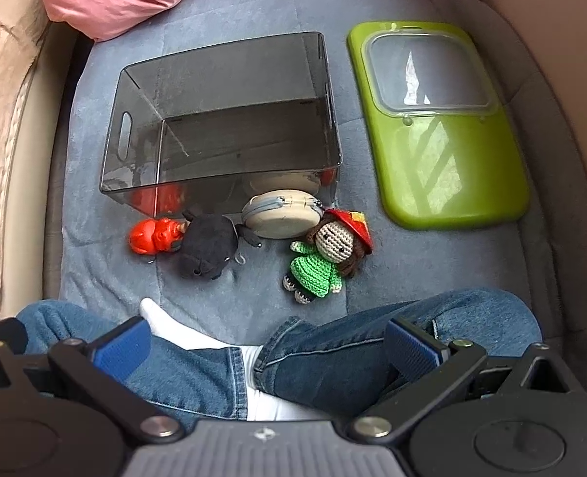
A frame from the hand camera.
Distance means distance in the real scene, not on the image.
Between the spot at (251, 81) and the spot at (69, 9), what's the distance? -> 495 millimeters.
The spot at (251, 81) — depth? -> 522 millimeters.
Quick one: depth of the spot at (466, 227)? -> 451 millimeters.
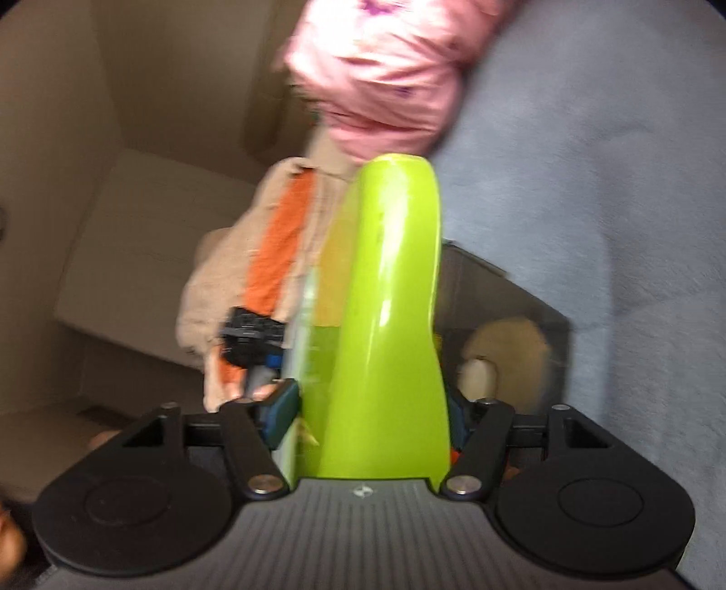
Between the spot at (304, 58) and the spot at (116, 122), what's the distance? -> 3214 millimeters.
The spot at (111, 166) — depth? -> 2617 millimeters.
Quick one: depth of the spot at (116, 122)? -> 2260 millimeters.
